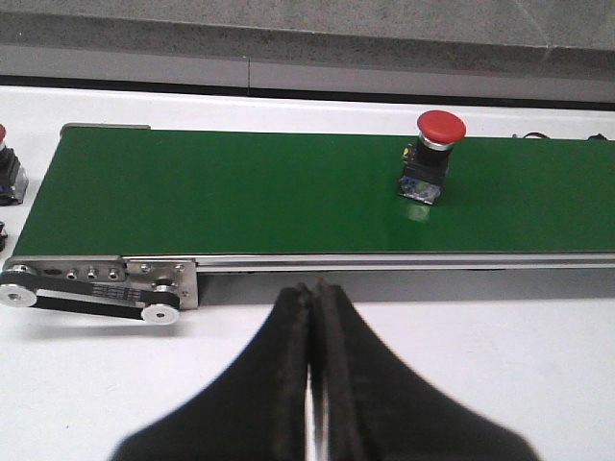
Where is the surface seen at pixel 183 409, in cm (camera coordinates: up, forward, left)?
(-2.7, 6.5, 1.7)

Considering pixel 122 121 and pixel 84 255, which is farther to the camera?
pixel 122 121

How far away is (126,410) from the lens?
0.34 m

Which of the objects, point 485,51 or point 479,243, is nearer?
point 479,243

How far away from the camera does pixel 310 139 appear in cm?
45.5

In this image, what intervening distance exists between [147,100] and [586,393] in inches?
21.53

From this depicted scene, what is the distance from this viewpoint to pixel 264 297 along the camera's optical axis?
1.354 feet

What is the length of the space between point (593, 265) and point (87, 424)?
41.2 centimetres

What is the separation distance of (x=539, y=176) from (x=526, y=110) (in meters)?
0.24

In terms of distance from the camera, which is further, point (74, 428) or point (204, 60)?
point (204, 60)

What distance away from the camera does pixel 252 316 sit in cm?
39.8

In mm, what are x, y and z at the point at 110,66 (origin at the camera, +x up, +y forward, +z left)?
(173, 576, 240)

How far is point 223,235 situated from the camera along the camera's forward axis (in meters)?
0.36

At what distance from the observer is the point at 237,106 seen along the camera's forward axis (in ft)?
1.96

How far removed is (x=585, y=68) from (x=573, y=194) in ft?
0.89

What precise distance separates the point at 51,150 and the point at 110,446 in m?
0.32

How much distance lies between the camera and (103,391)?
0.34 meters

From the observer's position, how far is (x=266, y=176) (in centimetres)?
41.5

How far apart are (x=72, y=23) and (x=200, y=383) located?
41.8 centimetres

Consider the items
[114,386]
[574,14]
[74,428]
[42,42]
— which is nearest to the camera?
[74,428]

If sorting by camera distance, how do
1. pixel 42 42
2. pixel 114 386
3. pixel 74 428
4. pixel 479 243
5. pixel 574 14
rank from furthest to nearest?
pixel 574 14, pixel 42 42, pixel 479 243, pixel 114 386, pixel 74 428

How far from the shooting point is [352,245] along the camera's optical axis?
1.212 feet

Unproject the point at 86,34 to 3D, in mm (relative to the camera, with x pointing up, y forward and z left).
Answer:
(198, 537, 250)
